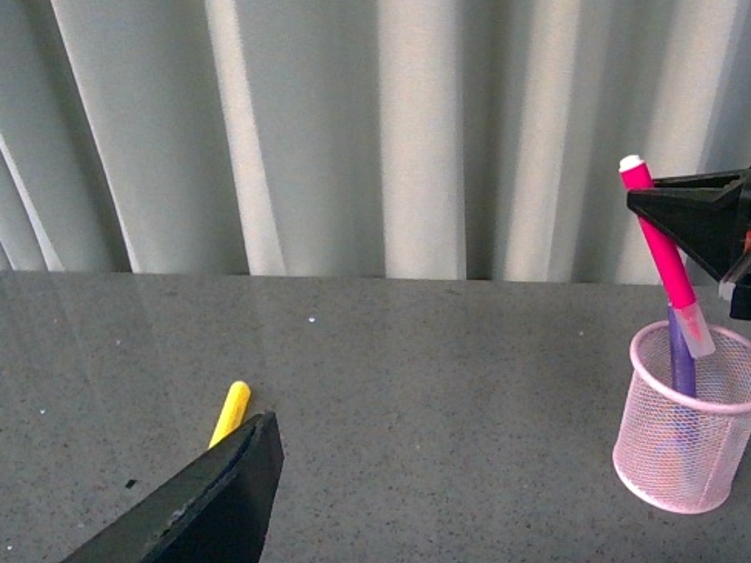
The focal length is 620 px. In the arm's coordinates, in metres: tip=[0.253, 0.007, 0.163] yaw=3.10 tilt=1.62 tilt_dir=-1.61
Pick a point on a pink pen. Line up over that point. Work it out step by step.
Pink pen: pixel (660, 249)
Spot straight below the gripper: below the picture
Error right in the picture ~ 0.099 m
Error up in the picture ~ 0.231 m
Picture right, in the arm's axes = (cos(yaw), sin(yaw)) = (cos(3.10), sin(3.10)) = (-0.999, 0.042)
Picture up, in the arm's axes = (-sin(yaw), cos(yaw)) = (-0.042, -0.999)
Move = error right * picture right + error up * picture up = 0.099 * (-0.999, 0.042) + 0.231 * (-0.042, -0.999) = (-0.109, -0.227) m
New position = tip + move = (0.253, 0.007) + (-0.109, -0.227) = (0.144, -0.220) m
Distance to move = sqrt((-0.109)**2 + (-0.227)**2) = 0.252 m
Lined up already (within 0.02 m)? 0.252 >= 0.02, so no
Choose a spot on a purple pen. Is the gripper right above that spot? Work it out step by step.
Purple pen: pixel (682, 365)
Spot straight below the gripper: below the picture
Error right in the picture ~ 0.137 m
Error up in the picture ~ 0.258 m
Picture right, in the arm's axes = (cos(yaw), sin(yaw)) = (cos(3.10), sin(3.10)) = (-0.999, 0.042)
Picture up, in the arm's axes = (-sin(yaw), cos(yaw)) = (-0.042, -0.999)
Move = error right * picture right + error up * picture up = 0.137 * (-0.999, 0.042) + 0.258 * (-0.042, -0.999) = (-0.148, -0.252) m
New position = tip + move = (0.253, 0.007) + (-0.148, -0.252) = (0.105, -0.245) m
Distance to move = sqrt((-0.148)**2 + (-0.252)**2) = 0.292 m
Lined up (within 0.02 m)? 0.292 >= 0.02, so no
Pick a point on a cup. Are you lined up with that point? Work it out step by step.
Cup: pixel (694, 440)
Spot straight below the gripper: below the picture
Error right in the picture ~ 0.132 m
Error up in the picture ~ 0.205 m
Picture right, in the arm's axes = (cos(yaw), sin(yaw)) = (cos(3.10), sin(3.10)) = (-0.999, 0.042)
Picture up, in the arm's axes = (-sin(yaw), cos(yaw)) = (-0.042, -0.999)
Move = error right * picture right + error up * picture up = 0.132 * (-0.999, 0.042) + 0.205 * (-0.042, -0.999) = (-0.140, -0.199) m
New position = tip + move = (0.253, 0.007) + (-0.140, -0.199) = (0.113, -0.192) m
Distance to move = sqrt((-0.140)**2 + (-0.199)**2) = 0.243 m
Lined up (within 0.02 m)? 0.243 >= 0.02, so no
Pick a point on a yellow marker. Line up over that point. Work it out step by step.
Yellow marker: pixel (231, 411)
Spot straight below the gripper: below the picture
Error right in the picture ~ -0.176 m
Error up in the picture ~ 0.289 m
Picture right, in the arm's axes = (cos(yaw), sin(yaw)) = (cos(3.10), sin(3.10)) = (-0.999, 0.042)
Picture up, in the arm's axes = (-sin(yaw), cos(yaw)) = (-0.042, -0.999)
Move = error right * picture right + error up * picture up = -0.176 * (-0.999, 0.042) + 0.289 * (-0.042, -0.999) = (0.164, -0.296) m
New position = tip + move = (0.253, 0.007) + (0.164, -0.296) = (0.417, -0.289) m
Distance to move = sqrt(0.164**2 + (-0.296)**2) = 0.338 m
Lined up already (within 0.02 m)? 0.338 >= 0.02, so no
